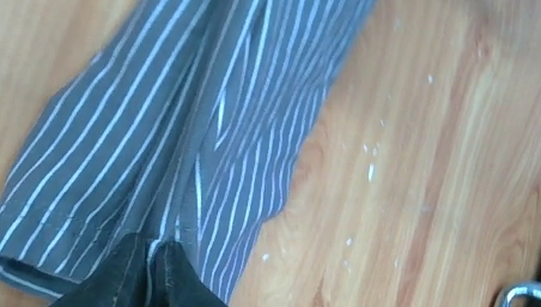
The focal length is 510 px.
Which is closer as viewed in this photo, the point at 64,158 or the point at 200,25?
the point at 64,158

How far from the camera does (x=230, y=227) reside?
8.15 inches

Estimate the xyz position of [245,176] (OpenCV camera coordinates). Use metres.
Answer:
(-0.011, 0.010, 0.211)

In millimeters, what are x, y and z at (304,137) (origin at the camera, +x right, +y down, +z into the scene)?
(14, -7, 243)

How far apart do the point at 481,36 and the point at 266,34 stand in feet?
0.628

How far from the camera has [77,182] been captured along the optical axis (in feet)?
0.555

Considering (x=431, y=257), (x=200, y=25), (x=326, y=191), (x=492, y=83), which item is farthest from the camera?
(x=492, y=83)

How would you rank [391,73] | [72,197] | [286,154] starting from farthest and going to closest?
[391,73]
[286,154]
[72,197]

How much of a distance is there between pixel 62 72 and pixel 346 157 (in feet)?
0.486

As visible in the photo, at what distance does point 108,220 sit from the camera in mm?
175

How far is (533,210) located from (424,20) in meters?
0.167

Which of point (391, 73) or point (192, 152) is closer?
point (192, 152)

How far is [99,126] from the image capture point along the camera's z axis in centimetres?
17.5

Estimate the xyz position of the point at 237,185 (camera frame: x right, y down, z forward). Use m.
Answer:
(-0.014, 0.013, 0.207)

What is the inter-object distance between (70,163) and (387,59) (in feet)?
0.600

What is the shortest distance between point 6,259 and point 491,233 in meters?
0.300

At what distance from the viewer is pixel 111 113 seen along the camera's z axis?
0.583ft

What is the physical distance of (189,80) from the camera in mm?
192

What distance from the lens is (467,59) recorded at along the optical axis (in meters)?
0.335

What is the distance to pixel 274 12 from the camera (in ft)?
0.676

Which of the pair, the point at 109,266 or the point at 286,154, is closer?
the point at 109,266

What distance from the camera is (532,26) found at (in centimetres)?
38.3

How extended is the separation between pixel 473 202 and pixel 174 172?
226mm
